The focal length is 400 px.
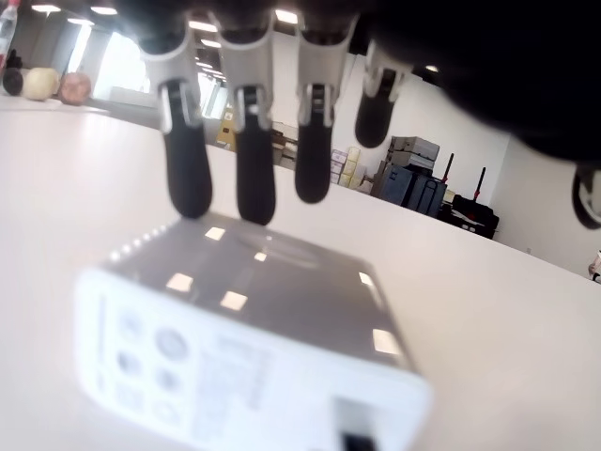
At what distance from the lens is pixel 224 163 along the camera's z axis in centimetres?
49.2

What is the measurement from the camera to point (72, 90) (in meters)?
0.62

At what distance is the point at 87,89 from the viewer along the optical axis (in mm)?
650

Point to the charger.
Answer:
(254, 349)
